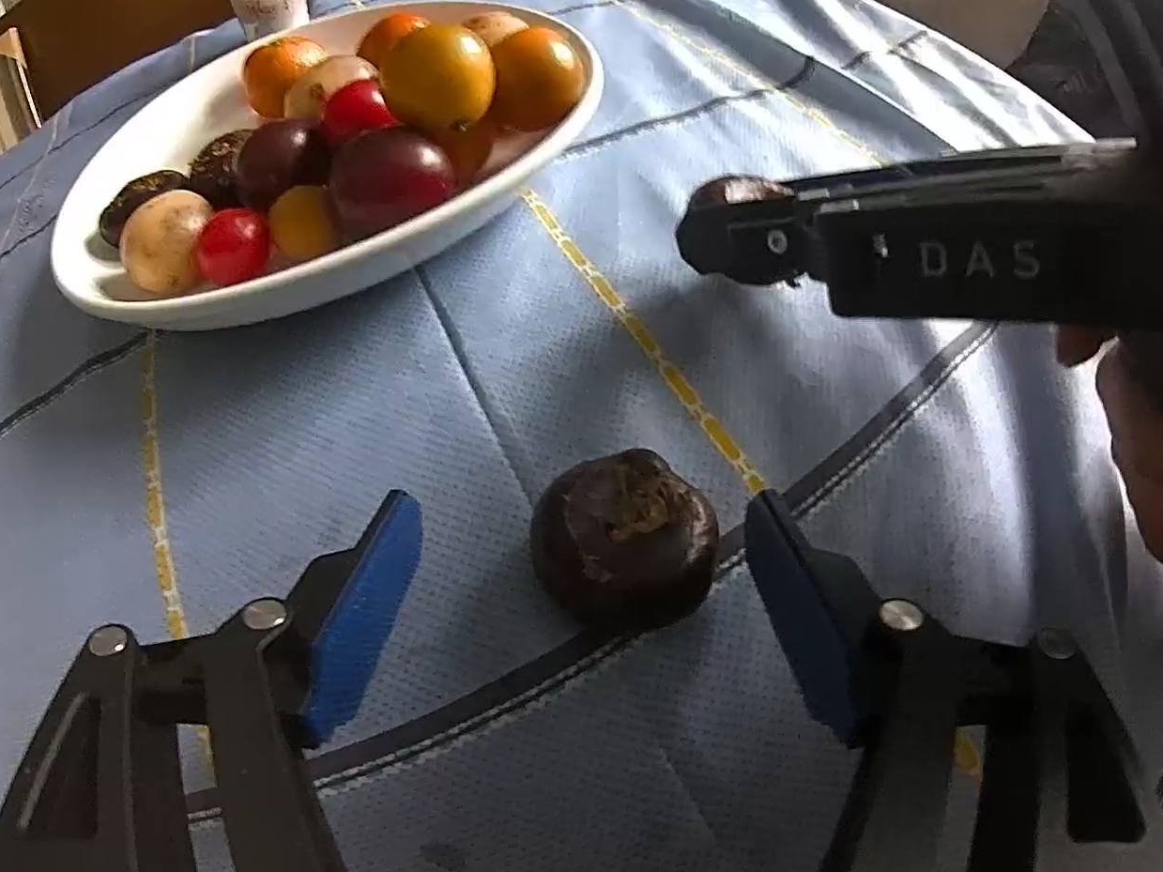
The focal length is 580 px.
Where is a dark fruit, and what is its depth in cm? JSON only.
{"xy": [623, 535], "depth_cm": 11.4}
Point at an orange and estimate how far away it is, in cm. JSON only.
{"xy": [273, 65], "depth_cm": 22.9}
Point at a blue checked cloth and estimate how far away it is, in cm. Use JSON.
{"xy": [529, 786], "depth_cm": 9.8}
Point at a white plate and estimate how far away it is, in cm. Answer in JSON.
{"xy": [201, 107], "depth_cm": 25.5}
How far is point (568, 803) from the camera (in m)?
0.10
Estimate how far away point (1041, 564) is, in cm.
11.6
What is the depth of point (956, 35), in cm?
101.9
